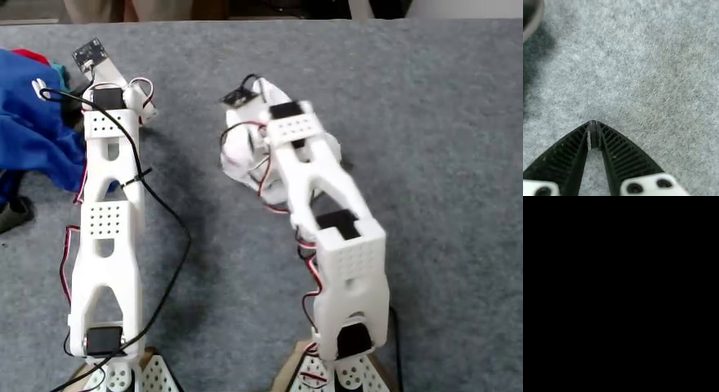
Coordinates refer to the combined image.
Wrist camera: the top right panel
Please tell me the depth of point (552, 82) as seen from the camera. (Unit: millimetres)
118mm

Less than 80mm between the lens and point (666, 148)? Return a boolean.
False

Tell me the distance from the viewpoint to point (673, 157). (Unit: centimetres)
15.0cm

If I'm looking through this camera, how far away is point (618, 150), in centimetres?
9.9cm

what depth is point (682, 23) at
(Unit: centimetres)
14.3cm

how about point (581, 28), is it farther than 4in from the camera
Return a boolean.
True

